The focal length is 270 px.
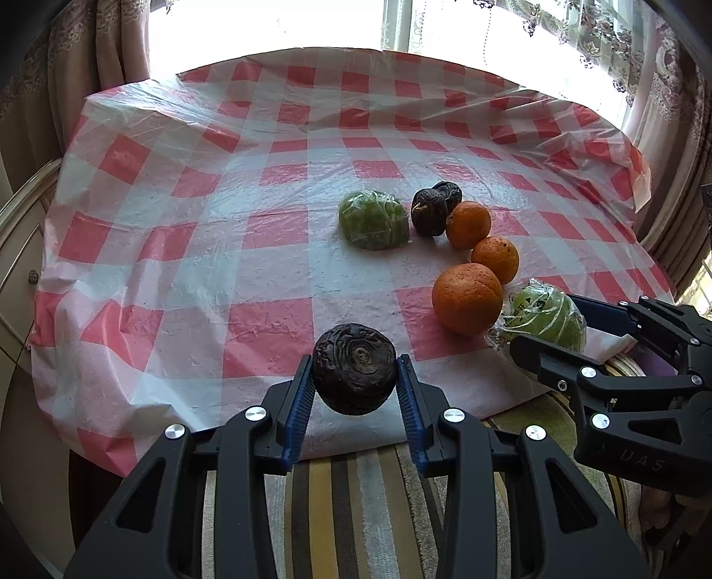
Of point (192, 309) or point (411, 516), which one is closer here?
point (411, 516)

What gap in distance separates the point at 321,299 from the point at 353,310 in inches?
0.89

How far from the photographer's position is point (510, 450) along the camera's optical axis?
61 mm

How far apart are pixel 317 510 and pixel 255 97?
0.581 metres

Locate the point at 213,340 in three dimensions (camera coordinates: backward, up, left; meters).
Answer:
(-0.155, -0.028, 0.091)

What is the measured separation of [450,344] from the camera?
16.3 centimetres

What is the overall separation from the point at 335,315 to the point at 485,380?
0.335 ft

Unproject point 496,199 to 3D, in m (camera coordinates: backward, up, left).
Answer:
(-0.290, 0.117, -0.170)

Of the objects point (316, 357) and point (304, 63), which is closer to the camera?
point (316, 357)

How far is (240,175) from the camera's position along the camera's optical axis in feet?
0.984

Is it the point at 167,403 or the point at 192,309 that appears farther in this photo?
the point at 192,309

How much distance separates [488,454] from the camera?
0.186ft

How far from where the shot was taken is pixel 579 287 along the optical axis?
20.3cm

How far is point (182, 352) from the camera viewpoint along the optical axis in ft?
0.484

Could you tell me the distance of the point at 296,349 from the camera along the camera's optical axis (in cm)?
15.6

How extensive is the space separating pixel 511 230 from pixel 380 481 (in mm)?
258

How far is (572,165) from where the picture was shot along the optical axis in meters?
0.390

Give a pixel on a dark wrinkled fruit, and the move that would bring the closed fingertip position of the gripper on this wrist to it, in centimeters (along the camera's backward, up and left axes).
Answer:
[354, 368], offset (2.5, 0.6, 0.1)
